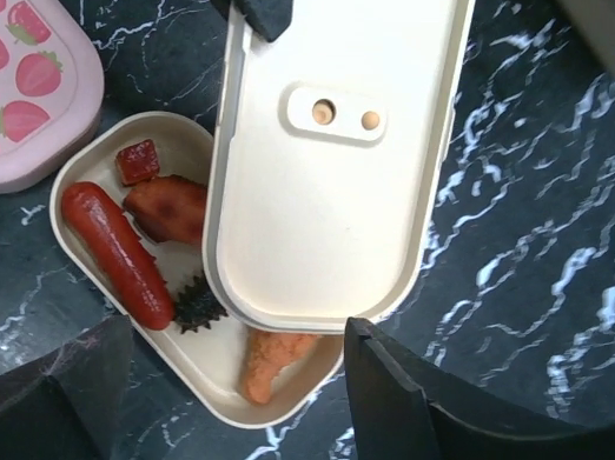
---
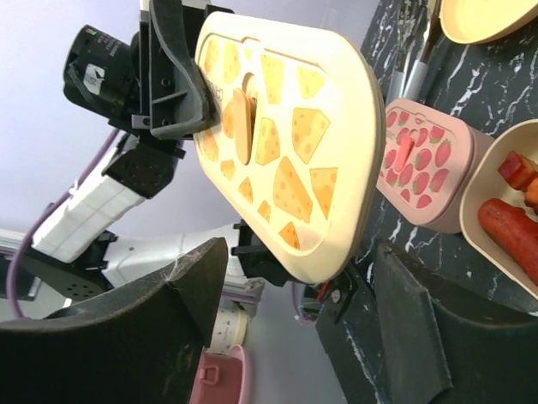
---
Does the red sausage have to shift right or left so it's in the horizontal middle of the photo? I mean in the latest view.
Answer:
left
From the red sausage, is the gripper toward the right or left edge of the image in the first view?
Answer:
right
